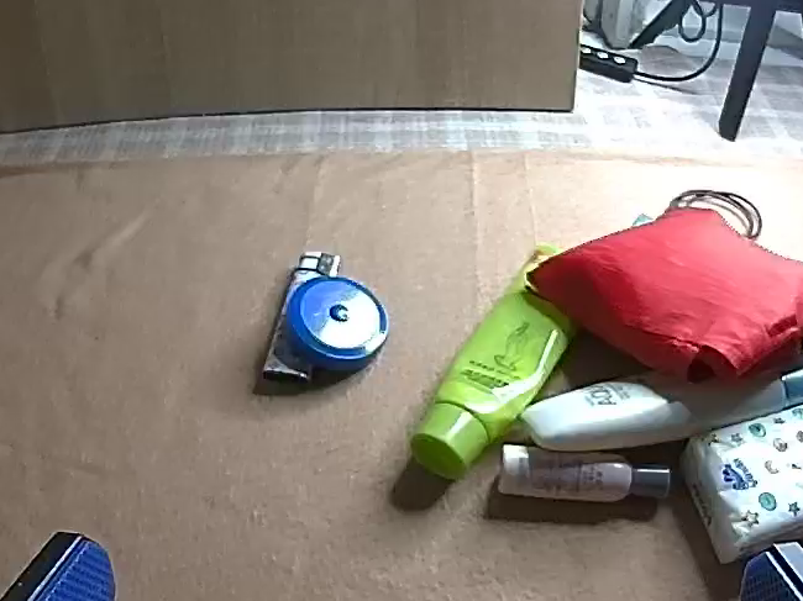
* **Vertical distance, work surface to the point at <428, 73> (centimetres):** 2.5
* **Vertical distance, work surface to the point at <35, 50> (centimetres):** 6.1
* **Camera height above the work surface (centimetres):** 28.4
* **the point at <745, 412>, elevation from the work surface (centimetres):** 3.0
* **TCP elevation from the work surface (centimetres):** 16.4
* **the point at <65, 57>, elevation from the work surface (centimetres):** 5.2
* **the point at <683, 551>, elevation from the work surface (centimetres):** 0.0
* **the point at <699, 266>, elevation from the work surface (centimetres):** 5.2
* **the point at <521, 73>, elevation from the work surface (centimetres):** 2.6
